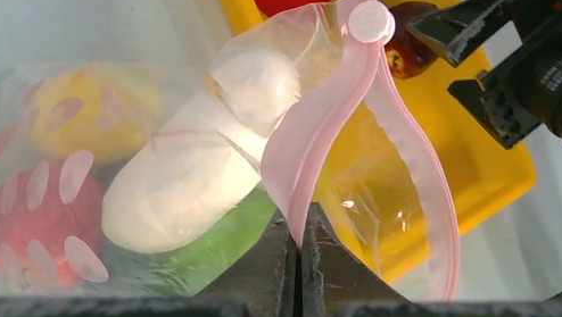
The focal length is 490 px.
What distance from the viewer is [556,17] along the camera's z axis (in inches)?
13.25

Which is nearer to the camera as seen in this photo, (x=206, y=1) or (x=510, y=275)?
(x=206, y=1)

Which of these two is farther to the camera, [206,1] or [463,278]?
[463,278]

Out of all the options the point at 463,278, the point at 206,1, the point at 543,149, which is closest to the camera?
the point at 206,1

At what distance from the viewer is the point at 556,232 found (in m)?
0.587

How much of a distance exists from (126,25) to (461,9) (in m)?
0.273

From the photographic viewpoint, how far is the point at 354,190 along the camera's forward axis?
1.517ft

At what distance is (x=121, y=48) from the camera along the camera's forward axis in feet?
1.353

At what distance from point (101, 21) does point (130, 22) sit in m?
0.023

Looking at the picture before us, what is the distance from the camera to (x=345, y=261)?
0.318ft

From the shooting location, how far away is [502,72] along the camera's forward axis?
341 mm

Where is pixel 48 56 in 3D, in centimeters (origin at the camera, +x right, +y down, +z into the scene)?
(-18.0, -8.0, 38.8)

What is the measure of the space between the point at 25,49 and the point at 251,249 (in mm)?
350

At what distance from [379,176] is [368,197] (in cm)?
2.5

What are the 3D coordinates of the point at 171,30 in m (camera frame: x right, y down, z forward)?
(-0.096, -0.113, 0.434)

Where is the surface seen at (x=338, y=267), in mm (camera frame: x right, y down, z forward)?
(11, 21, 94)

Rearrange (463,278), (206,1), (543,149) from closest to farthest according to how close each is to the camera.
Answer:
(206,1)
(463,278)
(543,149)

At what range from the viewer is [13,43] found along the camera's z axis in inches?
14.94

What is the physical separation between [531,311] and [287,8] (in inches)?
17.17

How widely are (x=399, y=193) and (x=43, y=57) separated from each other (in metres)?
0.335

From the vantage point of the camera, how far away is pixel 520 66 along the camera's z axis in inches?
13.38

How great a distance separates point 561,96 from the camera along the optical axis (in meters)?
0.319

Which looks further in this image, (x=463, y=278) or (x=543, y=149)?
(x=543, y=149)
